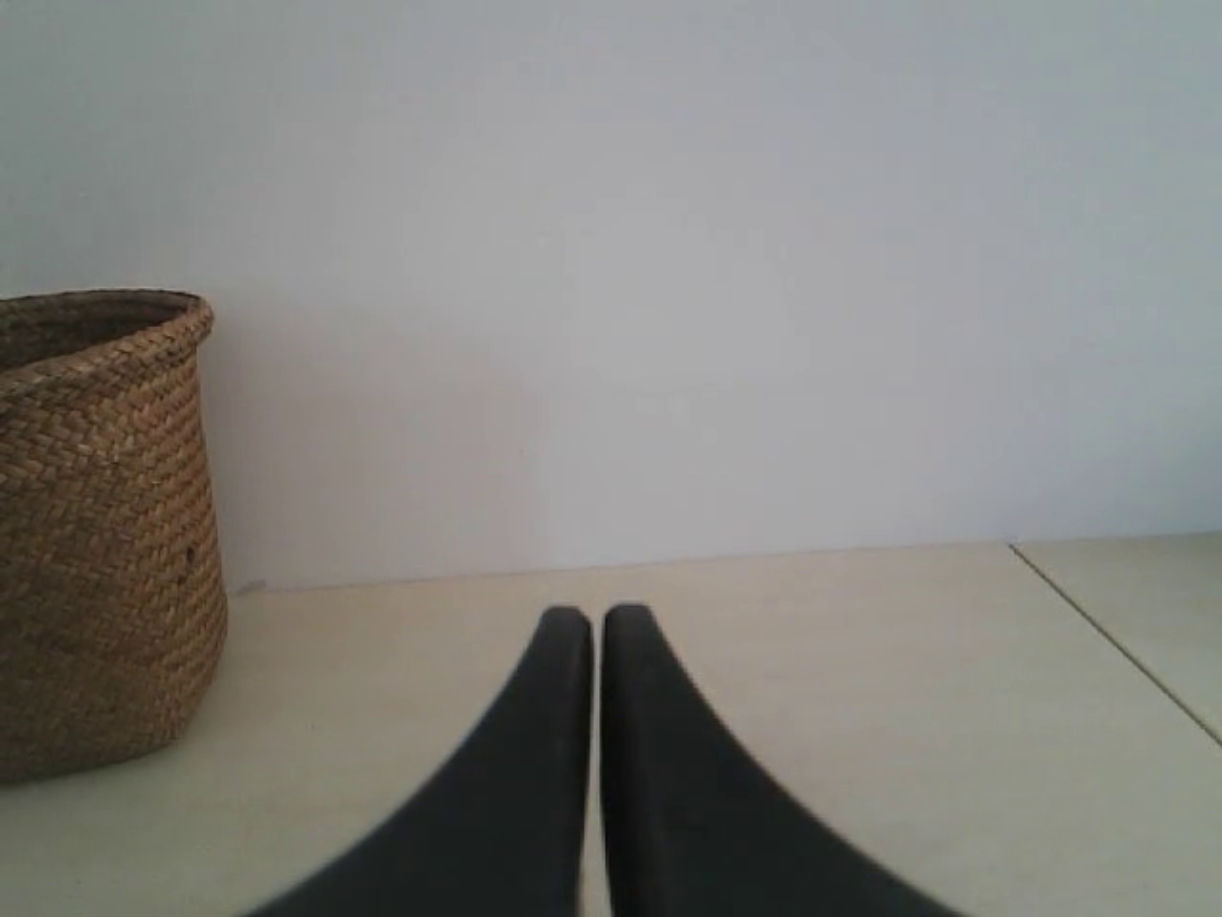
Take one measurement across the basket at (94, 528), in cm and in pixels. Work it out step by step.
Real span ≈ 28.6 cm
Opposite edges: (113, 291), (113, 763)
Span in pixels = 763 − 291 = 472 px
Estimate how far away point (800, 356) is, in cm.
67.7
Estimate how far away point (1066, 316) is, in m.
0.680
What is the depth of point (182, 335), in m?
0.499
